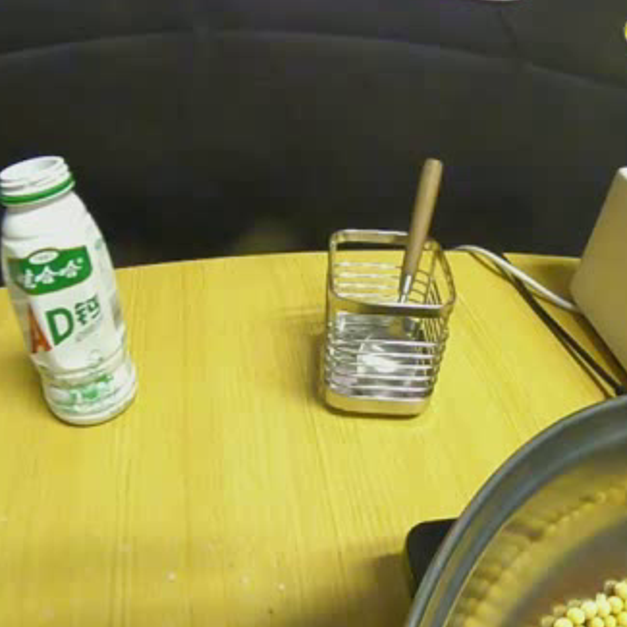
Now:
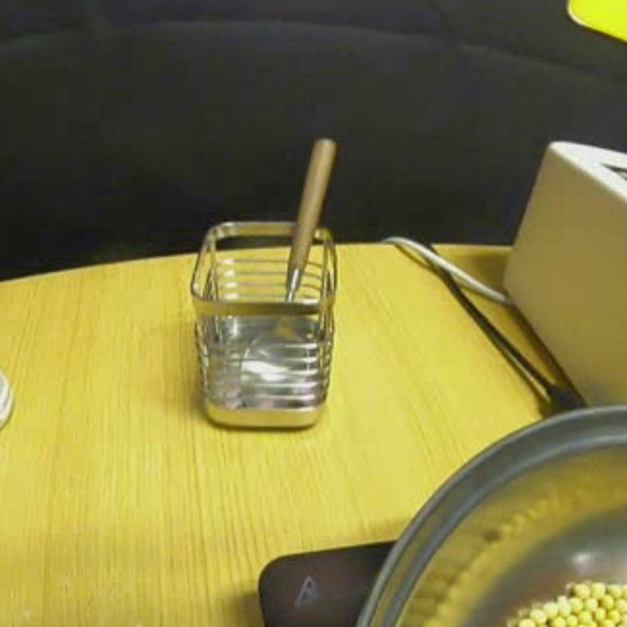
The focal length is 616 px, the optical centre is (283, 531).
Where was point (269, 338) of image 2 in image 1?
[381, 335]
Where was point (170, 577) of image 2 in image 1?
[306, 544]
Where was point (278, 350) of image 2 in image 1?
[390, 346]
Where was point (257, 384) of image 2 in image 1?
[372, 376]
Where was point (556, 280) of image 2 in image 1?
[620, 292]
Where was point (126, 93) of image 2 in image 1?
[225, 98]
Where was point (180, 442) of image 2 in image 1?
[300, 426]
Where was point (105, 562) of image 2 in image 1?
[244, 529]
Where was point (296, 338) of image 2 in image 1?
[406, 336]
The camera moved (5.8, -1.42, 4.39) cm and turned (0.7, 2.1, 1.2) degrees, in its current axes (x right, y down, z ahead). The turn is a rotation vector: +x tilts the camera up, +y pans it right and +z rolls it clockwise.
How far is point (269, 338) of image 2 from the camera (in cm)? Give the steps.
Match in image 1: (381, 335)
Lens distortion: too large to triangulate
Estimated depth ≈ 31.8 cm
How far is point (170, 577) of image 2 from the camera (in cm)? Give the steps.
Match in image 1: (306, 544)
Lens distortion: too large to triangulate
Estimated depth ≈ 31.1 cm
